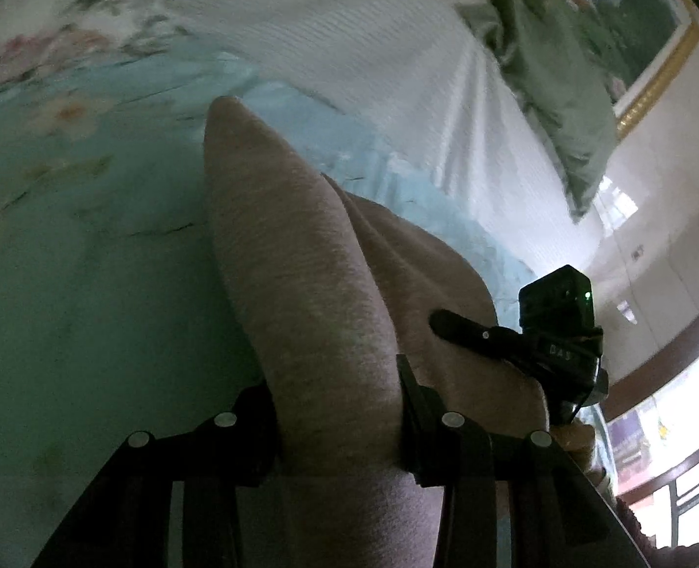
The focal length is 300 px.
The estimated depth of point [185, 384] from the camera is 15.1 cm.
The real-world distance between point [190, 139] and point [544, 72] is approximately 62.2 cm.
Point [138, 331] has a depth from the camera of 14.6 cm.
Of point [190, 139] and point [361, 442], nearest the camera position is point [361, 442].
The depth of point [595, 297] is 138.4 cm.
